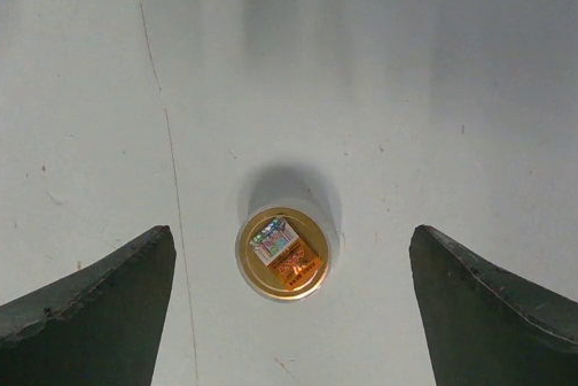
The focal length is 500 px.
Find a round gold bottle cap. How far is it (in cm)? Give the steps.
Pixel: (284, 286)
Edge pixels: (240, 232), (326, 275)
Apparent span = sqrt((326 - 240)**2 + (275 - 232)**2) = 96 px
True span ~ 3.8 cm
Distance = focal length * true span / apparent span = 500 * 3.8 / 96 = 19.8 cm
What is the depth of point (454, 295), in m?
0.110
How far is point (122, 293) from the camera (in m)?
0.105
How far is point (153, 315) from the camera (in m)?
0.127
